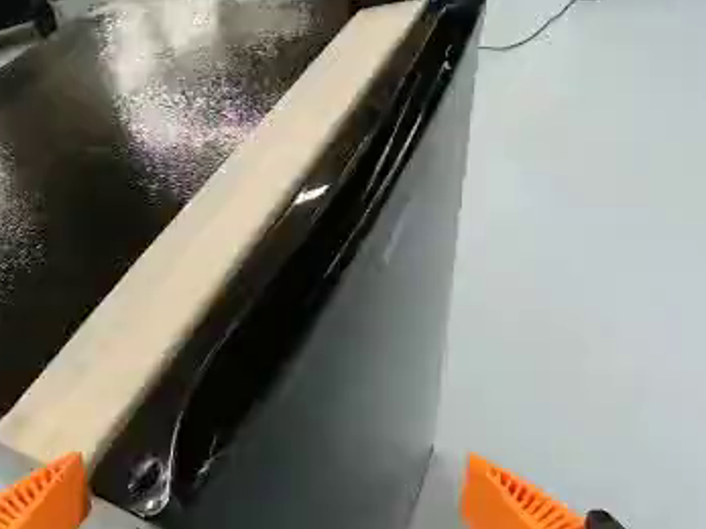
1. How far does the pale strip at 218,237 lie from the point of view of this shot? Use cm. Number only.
23.8
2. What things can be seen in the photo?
a pale strip, a shiny dark surface, black glossy plastic, a grey panel, a thin cable, orange gripper fingers
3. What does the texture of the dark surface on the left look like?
It looks shiny and finely speckled where the light reflects off it.
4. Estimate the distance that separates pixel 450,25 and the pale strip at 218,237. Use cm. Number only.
26.6
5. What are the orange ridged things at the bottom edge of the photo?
gripper fingers
